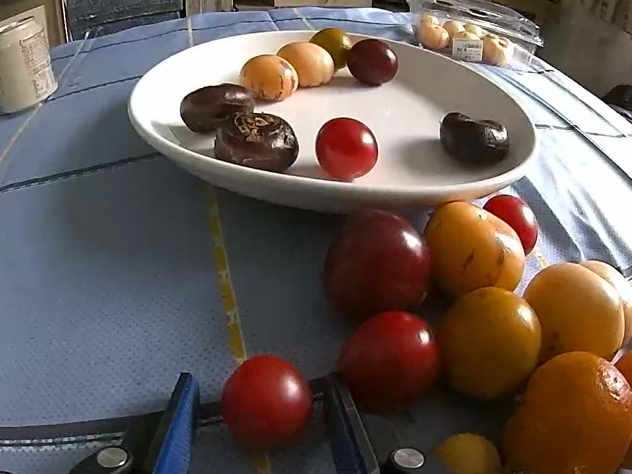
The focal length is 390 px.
The white plate at [412, 173] lies at a distance from the white can at [18, 64] of about 0.34 m.
